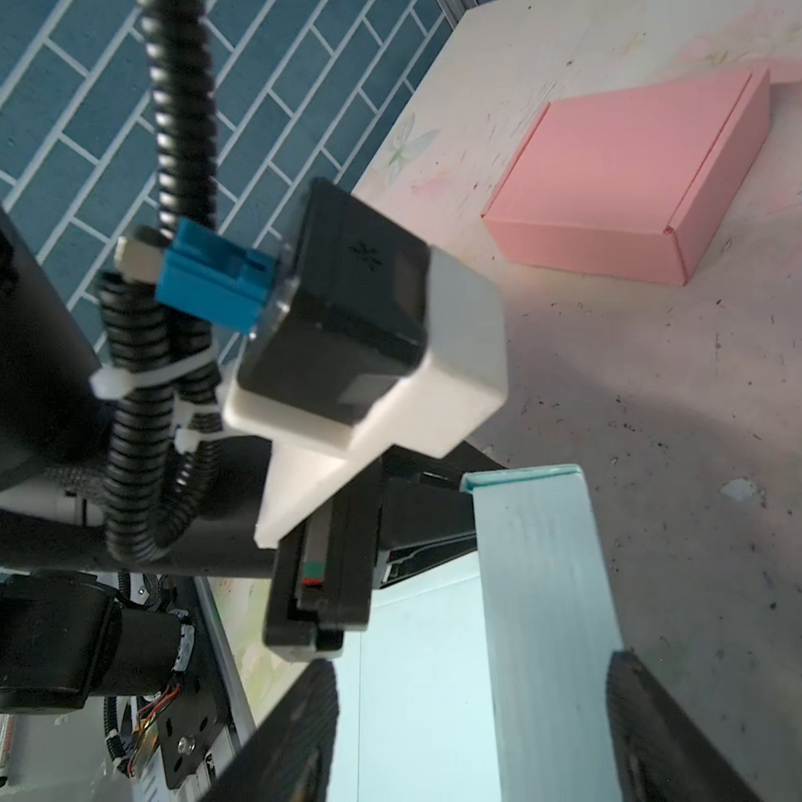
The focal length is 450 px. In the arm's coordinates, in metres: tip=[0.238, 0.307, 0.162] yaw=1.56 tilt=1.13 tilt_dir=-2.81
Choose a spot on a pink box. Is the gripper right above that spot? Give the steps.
Pink box: at (629, 165)
Where the gripper would land: (553, 687)
Gap right in the picture ≈ 0.055 m
Gap up in the picture ≈ 0.258 m
Picture right, in the arm's axes = (cos(yaw), sin(yaw)) = (cos(1.56), sin(1.56)) = (0.011, 1.000)
Picture up, in the arm's axes = (-sin(yaw), cos(yaw)) = (-1.000, 0.011)
Move = gap right · picture right + gap up · picture up = 0.055 · (0.011, 1.000) + 0.258 · (-1.000, 0.011) = (-0.257, 0.058) m
New position = tip + move = (0.238, 0.307) + (-0.257, 0.058) = (-0.019, 0.365) m
Length of the move = √((-0.257)² + 0.058²) = 0.263 m
Lined up (within 0.02 m)? 0.263 ≥ 0.02, so no
